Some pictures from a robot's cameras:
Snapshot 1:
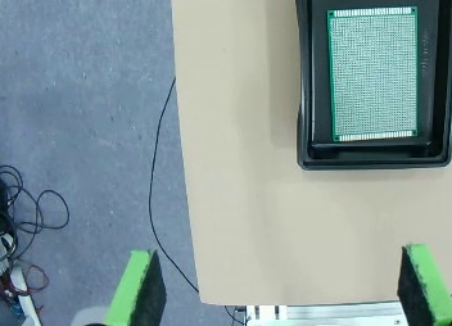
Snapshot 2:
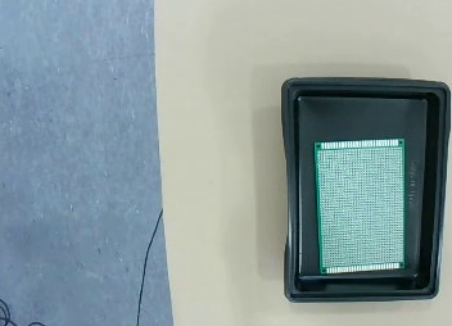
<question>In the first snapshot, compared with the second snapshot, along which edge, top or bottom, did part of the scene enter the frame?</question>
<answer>bottom</answer>
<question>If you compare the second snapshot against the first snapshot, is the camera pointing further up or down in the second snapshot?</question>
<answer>up</answer>
